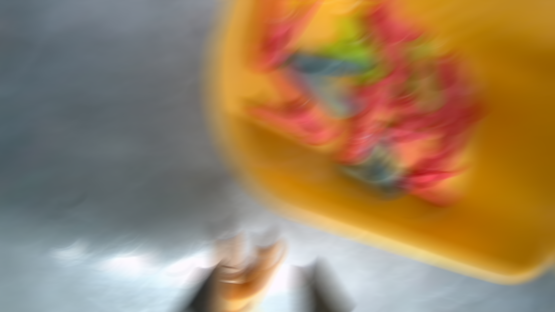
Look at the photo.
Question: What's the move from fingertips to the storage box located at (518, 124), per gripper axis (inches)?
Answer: Right by 7.5 inches, then up by 1.2 inches, then forward by 3.6 inches

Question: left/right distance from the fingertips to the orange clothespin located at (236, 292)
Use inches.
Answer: Left by 0.7 inches

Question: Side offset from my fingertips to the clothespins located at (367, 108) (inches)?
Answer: Right by 2.7 inches

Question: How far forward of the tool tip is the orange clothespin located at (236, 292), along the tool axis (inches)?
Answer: 0.8 inches

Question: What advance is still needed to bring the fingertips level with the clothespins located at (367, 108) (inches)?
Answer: 3.2 inches

